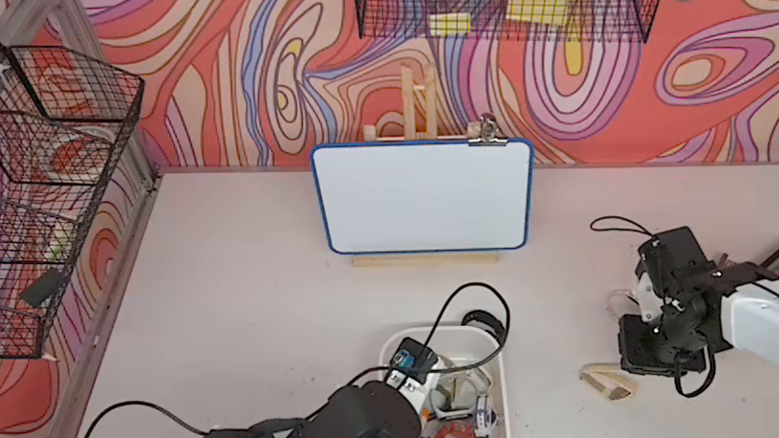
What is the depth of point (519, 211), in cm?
100.7
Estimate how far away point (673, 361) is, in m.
0.804
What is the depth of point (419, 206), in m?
1.000
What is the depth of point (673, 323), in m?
0.765
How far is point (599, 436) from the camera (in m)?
0.920
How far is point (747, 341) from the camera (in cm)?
64.4
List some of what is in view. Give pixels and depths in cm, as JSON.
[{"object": "white board blue rim", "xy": [398, 195], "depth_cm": 98.5}]
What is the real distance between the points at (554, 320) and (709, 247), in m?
0.298
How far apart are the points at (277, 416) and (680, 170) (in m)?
0.936
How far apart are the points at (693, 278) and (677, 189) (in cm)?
58.3
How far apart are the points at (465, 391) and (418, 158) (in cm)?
32.1
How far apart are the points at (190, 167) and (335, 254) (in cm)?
38.5
